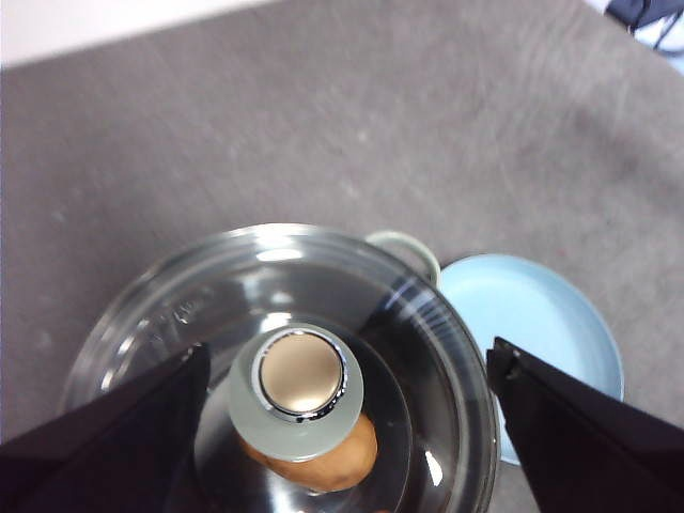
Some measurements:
Question: If only the left half of the picture were blacked out, would the plate at [507, 296] be mostly blacked out too?
Answer: no

Question: Suppose you tipped the photo onto its side so its top edge faced right. Which of the lid at [246, 283] or the orange-brown potato at [343, 467] would sit nearer the right edge?
Answer: the lid

Question: If you pan a magnifier upward starting at the photo's bottom edge, which of the orange-brown potato at [343, 467] or the lid at [246, 283] does it pass over first?
Answer: the orange-brown potato

